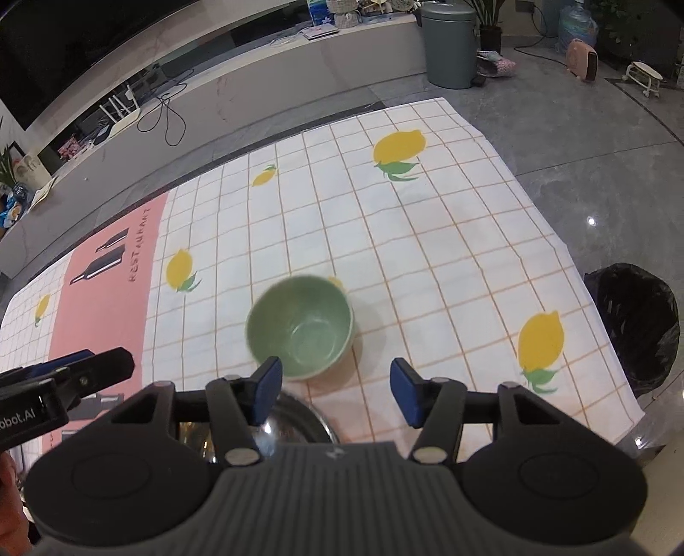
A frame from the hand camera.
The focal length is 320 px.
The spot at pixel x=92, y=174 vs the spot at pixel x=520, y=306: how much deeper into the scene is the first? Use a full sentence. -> Subtracting the depth of the spot at pixel x=520, y=306 from that of the spot at pixel x=92, y=174 gives 948 mm.
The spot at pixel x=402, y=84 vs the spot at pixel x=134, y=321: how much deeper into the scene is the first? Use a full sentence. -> Subtracting the depth of the spot at pixel x=134, y=321 from that of the spot at pixel x=402, y=84 gives 871 mm.
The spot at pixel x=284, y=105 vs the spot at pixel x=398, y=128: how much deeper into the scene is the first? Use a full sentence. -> Subtracting the depth of the spot at pixel x=398, y=128 from that of the spot at pixel x=284, y=105 gives 849 mm.
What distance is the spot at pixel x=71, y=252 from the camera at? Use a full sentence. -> In camera coordinates, the spot at pixel x=71, y=252 has a depth of 537 mm.
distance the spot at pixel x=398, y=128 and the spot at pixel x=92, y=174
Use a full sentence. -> The vector from the spot at pixel x=398, y=128 to the spot at pixel x=92, y=174 has a length of 1605 mm.
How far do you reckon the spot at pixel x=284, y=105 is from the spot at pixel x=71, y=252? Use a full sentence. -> The 3D distance between the spot at pixel x=284, y=105 and the spot at pixel x=71, y=252 comes to 1136 mm.
